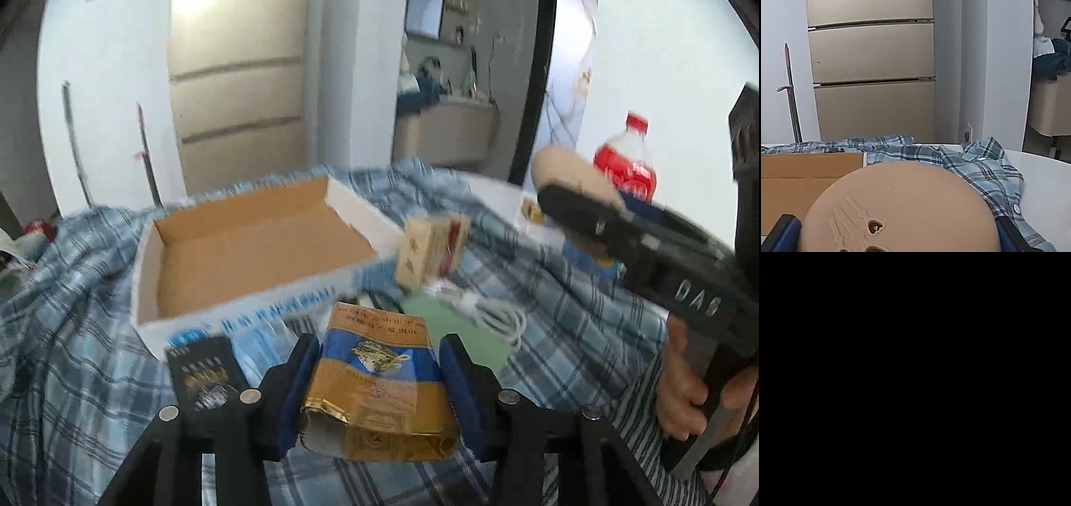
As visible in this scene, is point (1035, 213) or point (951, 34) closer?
point (1035, 213)

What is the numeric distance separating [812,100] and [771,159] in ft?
4.549

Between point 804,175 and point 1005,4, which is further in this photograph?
point 1005,4

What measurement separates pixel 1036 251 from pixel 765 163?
0.406m

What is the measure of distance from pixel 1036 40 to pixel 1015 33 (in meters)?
0.141

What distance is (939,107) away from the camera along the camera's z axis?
1797mm

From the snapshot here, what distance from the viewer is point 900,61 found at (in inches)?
46.06

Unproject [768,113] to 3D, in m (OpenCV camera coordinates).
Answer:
(-0.949, -0.088, 1.689)

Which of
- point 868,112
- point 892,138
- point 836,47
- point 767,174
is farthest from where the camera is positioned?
point 868,112

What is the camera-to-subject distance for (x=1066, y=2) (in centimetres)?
159.3

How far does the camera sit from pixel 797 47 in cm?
157.3

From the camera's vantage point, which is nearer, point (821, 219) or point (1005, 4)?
point (821, 219)

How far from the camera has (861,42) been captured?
1.127m

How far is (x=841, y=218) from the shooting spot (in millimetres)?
98

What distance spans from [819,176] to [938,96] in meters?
1.422

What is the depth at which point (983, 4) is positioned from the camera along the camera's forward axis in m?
1.241

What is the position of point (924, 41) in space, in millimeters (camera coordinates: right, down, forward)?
(40, -350, 1149)

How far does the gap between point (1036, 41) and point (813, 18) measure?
1.033 metres

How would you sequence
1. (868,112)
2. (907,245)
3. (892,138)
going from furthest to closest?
(868,112) > (892,138) > (907,245)

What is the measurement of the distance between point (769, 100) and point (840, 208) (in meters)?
1.810

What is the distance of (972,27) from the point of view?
1437mm

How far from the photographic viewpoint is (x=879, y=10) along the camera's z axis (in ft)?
3.576

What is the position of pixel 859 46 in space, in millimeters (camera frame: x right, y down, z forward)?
(-225, -328, 1133)
